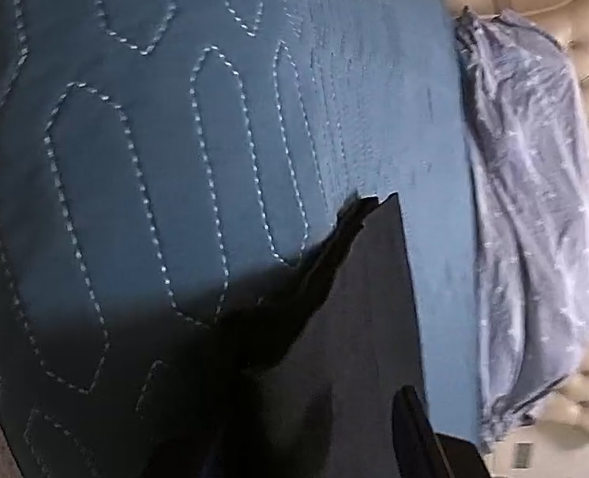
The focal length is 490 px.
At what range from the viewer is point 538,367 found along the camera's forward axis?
1.428m

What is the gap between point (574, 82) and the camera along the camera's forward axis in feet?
4.669

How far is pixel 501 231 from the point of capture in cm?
139.1

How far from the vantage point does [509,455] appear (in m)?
2.256

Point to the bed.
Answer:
[128,77]

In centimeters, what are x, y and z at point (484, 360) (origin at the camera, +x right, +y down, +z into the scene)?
(60.4, 38.2, 144.7)

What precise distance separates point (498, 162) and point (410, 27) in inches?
39.48

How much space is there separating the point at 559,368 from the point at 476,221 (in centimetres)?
57.5

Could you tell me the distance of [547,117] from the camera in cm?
140.1

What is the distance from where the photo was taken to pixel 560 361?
55.11 inches

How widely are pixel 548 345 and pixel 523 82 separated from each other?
0.857 meters

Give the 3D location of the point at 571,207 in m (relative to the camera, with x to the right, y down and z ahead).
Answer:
(0.870, -0.118, 1.377)

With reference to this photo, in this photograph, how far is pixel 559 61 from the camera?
1415 millimetres

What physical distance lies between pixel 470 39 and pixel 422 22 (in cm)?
95.4

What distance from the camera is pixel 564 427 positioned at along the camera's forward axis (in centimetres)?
211.7
